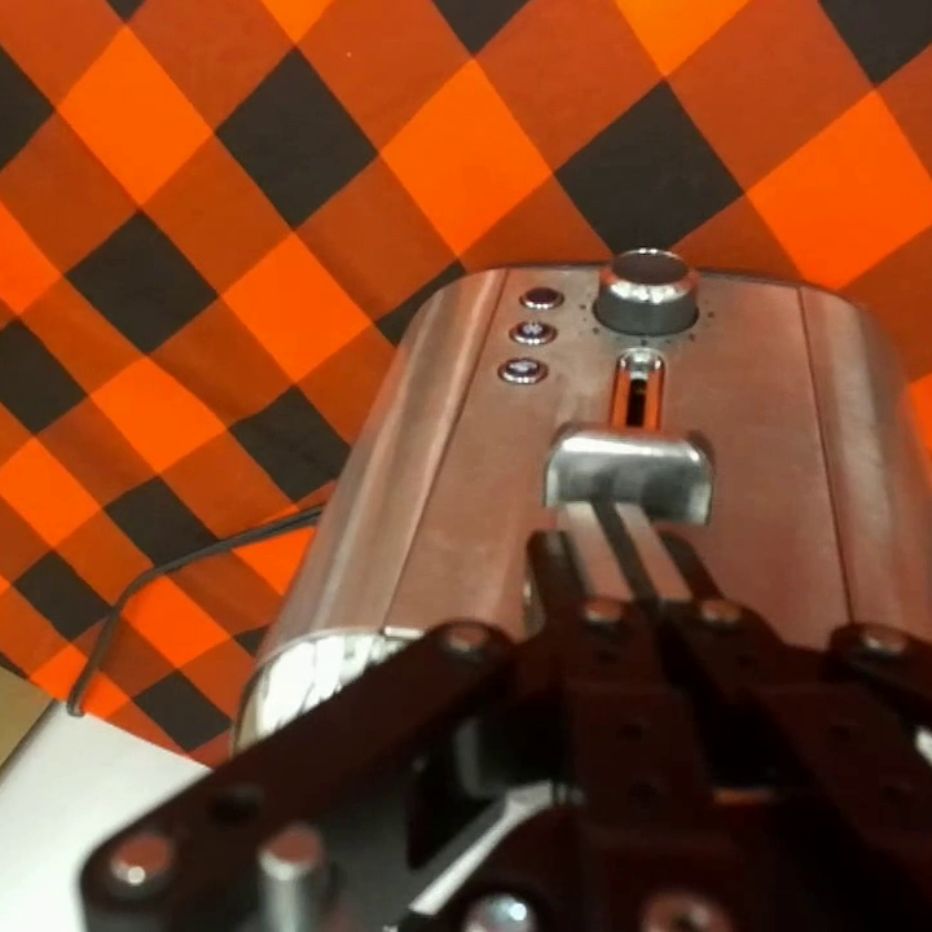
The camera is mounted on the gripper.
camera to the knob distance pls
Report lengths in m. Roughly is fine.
0.24 meters.

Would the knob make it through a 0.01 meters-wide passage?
No.

